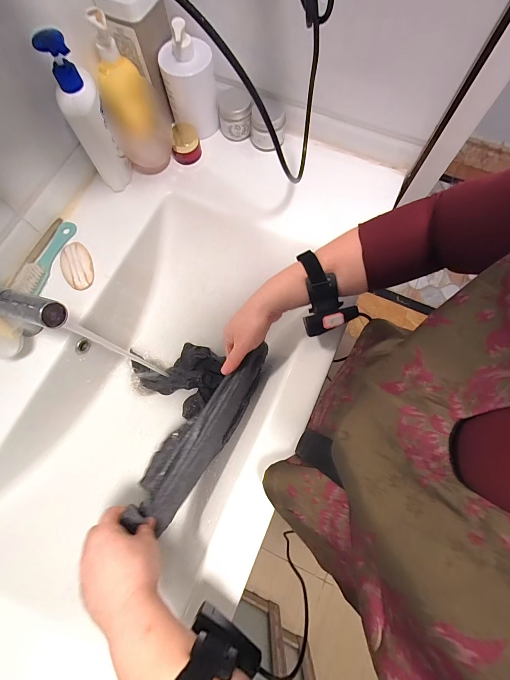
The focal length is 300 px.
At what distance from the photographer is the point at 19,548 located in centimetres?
42.2

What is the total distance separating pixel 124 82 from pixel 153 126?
70 mm

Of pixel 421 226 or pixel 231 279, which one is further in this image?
pixel 231 279

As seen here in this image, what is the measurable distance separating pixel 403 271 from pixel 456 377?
0.216 m

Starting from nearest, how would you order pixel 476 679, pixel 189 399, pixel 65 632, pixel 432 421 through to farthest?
pixel 476 679 < pixel 432 421 < pixel 65 632 < pixel 189 399

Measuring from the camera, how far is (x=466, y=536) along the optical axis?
147mm

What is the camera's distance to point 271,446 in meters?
0.410

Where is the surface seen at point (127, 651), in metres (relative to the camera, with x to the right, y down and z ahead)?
(-0.099, 0.242, 0.236)

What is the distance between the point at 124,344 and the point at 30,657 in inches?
17.14

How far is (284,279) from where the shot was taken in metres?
0.380

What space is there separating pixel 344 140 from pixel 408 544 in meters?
0.595

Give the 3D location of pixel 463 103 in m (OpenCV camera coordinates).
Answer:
(0.282, -0.320, 0.410)

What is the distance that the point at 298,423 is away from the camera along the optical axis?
16.58 inches

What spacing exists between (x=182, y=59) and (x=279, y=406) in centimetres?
55.3

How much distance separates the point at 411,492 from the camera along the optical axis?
174 millimetres

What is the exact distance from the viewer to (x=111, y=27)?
45.2cm

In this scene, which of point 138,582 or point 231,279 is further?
point 231,279

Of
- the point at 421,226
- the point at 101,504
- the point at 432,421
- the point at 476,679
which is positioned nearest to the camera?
the point at 476,679

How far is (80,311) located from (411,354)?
46.5cm

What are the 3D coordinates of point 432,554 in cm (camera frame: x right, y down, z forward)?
(9.0, 10.9, 15.4)

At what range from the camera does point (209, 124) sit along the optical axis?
1.808 feet

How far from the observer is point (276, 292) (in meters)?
0.381

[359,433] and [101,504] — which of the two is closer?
[359,433]
